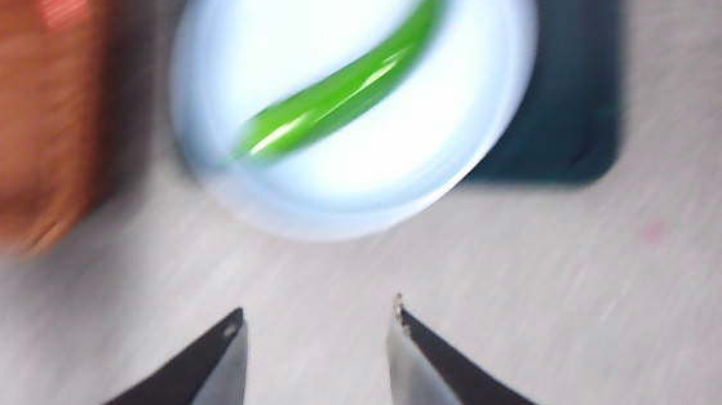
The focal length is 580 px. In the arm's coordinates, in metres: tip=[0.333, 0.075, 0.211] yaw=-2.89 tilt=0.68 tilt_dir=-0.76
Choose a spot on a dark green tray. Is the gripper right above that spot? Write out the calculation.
Dark green tray: at (562, 136)
Going straight down, the gripper lands at: (459, 325)
Error right in the picture ~ 0.057 m
Error up in the picture ~ 0.096 m
Picture right, in the arm's axes = (cos(yaw), sin(yaw)) = (cos(-2.89), sin(-2.89)) = (-0.969, -0.249)
Picture up, in the arm's axes = (-sin(yaw), cos(yaw)) = (0.249, -0.969)
Move = error right * picture right + error up * picture up = 0.057 * (-0.969, -0.249) + 0.096 * (0.249, -0.969) = (-0.031, -0.107) m
Target = tip + move = (0.333, 0.075) + (-0.031, -0.107) = (0.302, -0.032) m
Length of the move = sqrt((-0.031)**2 + (-0.107)**2) = 0.111 m
Lined up (within 0.02 m)? 0.111 >= 0.02, so no
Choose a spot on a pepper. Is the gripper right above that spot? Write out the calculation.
Pepper: at (310, 115)
Going straight down, the gripper lands at: (459, 325)
Error right in the picture ~ -0.070 m
Error up in the picture ~ 0.113 m
Picture right, in the arm's axes = (cos(yaw), sin(yaw)) = (cos(-2.89), sin(-2.89)) = (-0.969, -0.249)
Picture up, in the arm's axes = (-sin(yaw), cos(yaw)) = (0.249, -0.969)
Move = error right * picture right + error up * picture up = -0.070 * (-0.969, -0.249) + 0.113 * (0.249, -0.969) = (0.096, -0.092) m
Target = tip + move = (0.333, 0.075) + (0.096, -0.092) = (0.429, -0.017) m
Length of the move = sqrt(0.096**2 + (-0.092)**2) = 0.133 m
Lined up (within 0.02 m)? 0.133 >= 0.02, so no
